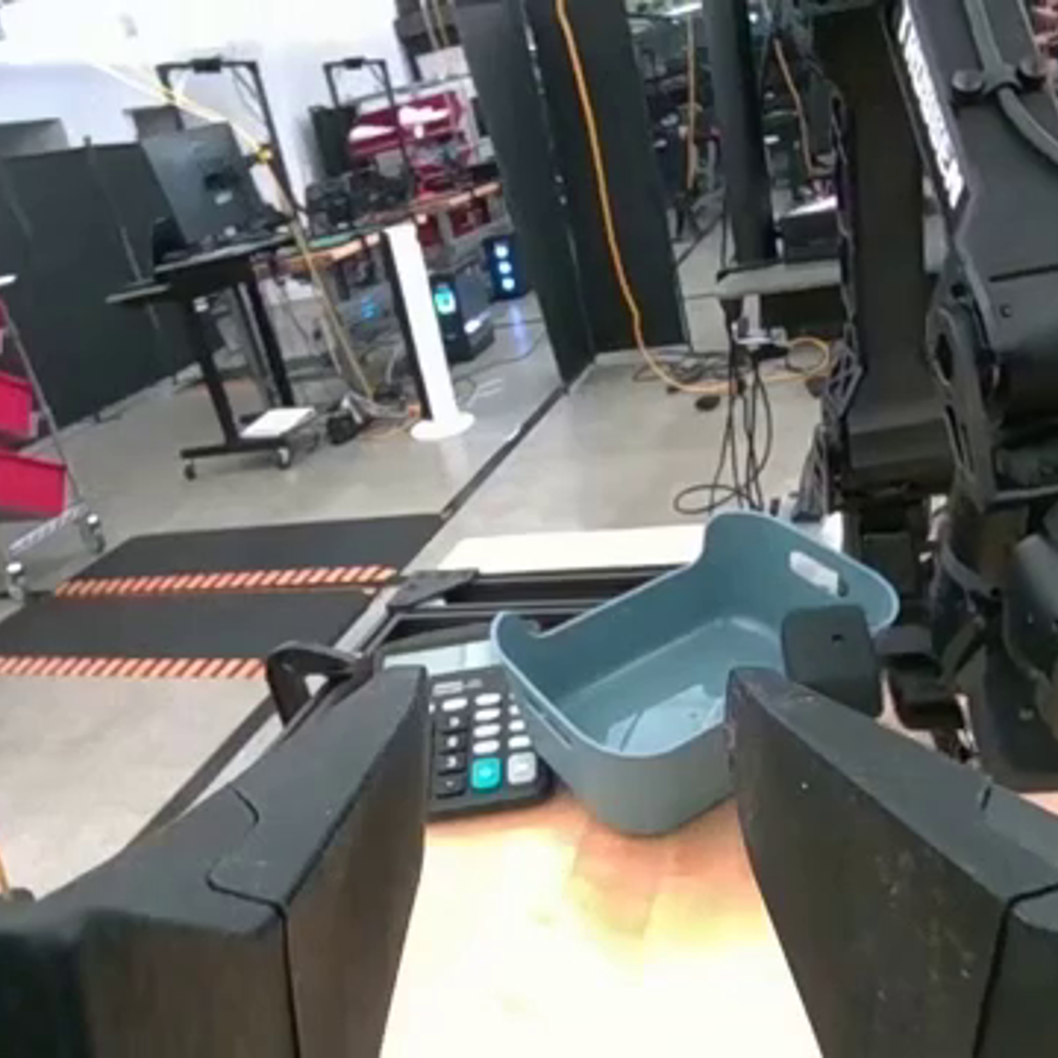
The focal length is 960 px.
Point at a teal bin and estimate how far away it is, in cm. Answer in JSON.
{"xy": [624, 674], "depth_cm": 59.8}
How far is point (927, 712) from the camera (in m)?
0.44
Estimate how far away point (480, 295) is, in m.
5.56
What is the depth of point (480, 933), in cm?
46.3
